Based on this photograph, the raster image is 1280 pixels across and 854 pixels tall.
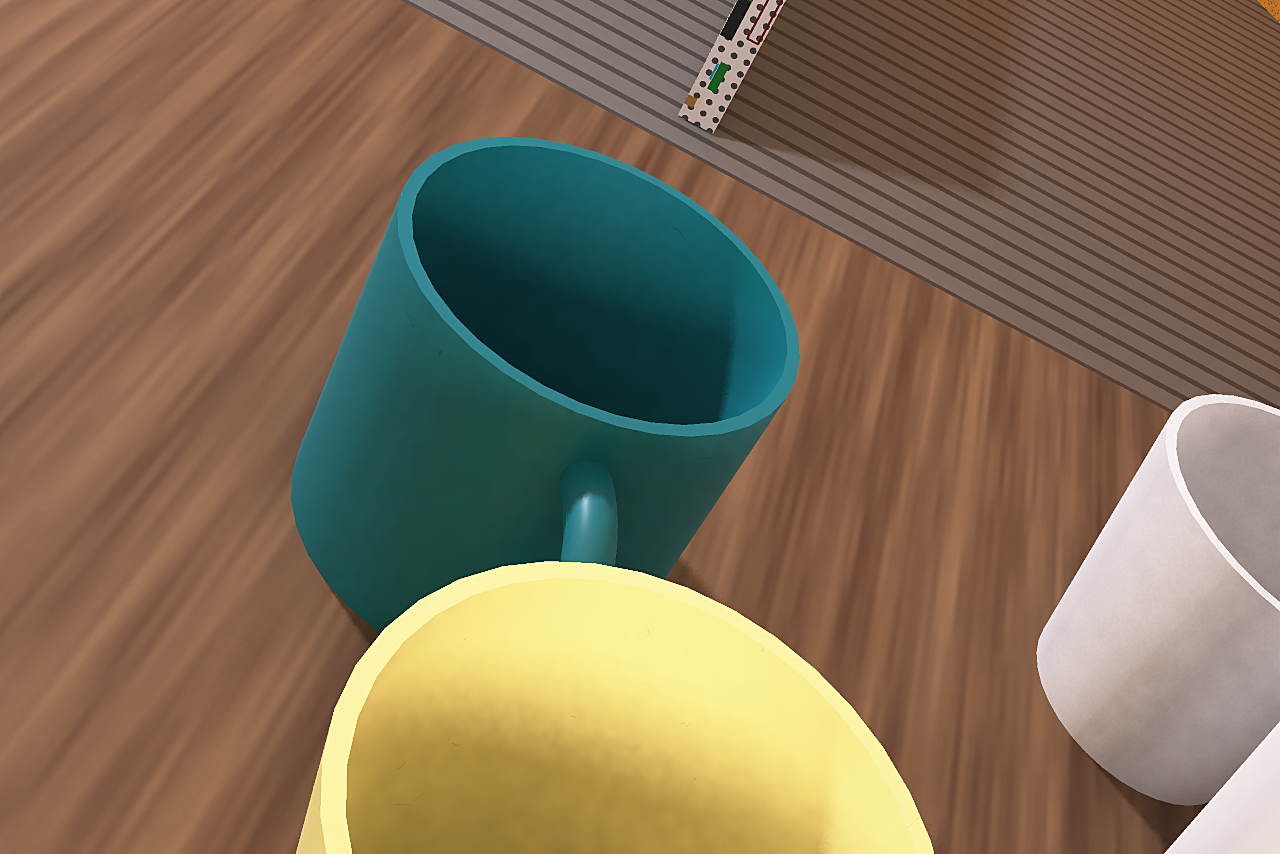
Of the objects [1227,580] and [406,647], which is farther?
[1227,580]

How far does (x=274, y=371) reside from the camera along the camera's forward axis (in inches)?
14.67

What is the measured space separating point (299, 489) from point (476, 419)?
2.75 inches

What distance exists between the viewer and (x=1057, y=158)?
2.719 m

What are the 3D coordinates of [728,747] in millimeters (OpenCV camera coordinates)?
(14, 49, 235)

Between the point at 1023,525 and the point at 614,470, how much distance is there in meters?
0.205

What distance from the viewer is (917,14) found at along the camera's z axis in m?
2.917

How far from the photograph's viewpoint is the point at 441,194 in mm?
331

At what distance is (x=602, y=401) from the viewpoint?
0.386 metres

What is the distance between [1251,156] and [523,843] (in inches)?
126.23

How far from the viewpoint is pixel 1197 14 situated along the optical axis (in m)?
3.651

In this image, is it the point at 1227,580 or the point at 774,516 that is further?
the point at 774,516

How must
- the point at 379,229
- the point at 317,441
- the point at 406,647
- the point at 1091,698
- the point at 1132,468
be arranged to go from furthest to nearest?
the point at 1132,468 → the point at 379,229 → the point at 1091,698 → the point at 317,441 → the point at 406,647

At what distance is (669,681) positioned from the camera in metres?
0.233

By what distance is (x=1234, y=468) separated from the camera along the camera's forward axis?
0.414 meters

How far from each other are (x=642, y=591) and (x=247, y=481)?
151mm

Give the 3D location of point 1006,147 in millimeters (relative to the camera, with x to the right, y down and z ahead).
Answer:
(636, -485, 2661)

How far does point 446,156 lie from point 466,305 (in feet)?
0.181

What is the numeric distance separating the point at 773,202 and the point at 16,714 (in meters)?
0.323

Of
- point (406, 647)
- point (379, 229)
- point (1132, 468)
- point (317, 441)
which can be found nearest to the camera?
point (406, 647)

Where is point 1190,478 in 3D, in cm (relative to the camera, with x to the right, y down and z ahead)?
(14.8, 1.4, 41.3)

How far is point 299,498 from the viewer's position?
0.341 m

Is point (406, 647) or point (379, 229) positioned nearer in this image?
point (406, 647)
